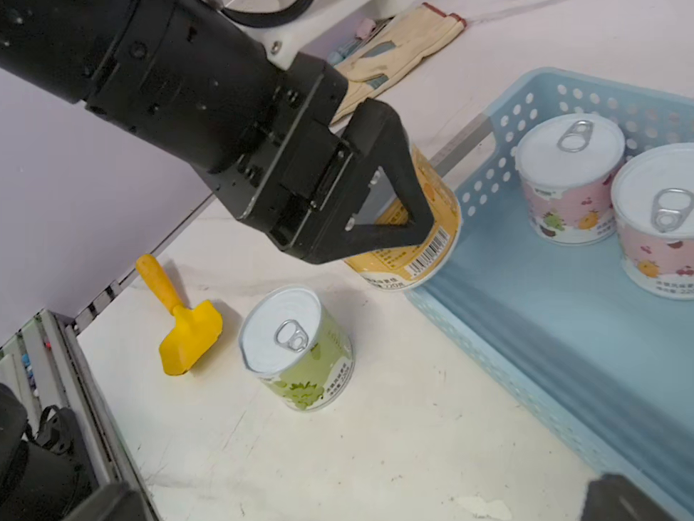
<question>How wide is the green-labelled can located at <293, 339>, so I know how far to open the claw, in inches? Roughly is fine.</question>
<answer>about 3 in</answer>
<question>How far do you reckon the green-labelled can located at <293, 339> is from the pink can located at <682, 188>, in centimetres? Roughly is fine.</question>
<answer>about 28 cm</answer>
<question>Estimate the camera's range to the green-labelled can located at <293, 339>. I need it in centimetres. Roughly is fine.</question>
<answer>about 36 cm</answer>
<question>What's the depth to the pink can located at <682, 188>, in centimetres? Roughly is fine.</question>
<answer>about 30 cm</answer>
